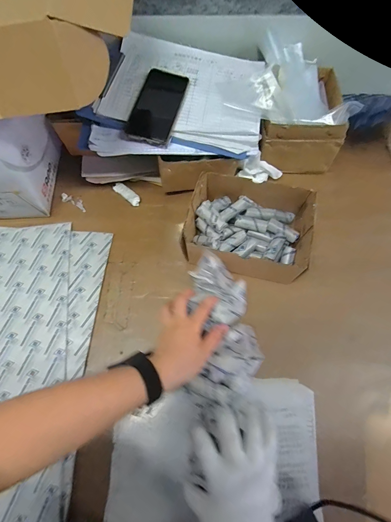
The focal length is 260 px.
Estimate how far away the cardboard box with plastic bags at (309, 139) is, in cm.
54.3
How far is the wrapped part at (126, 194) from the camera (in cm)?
55.9
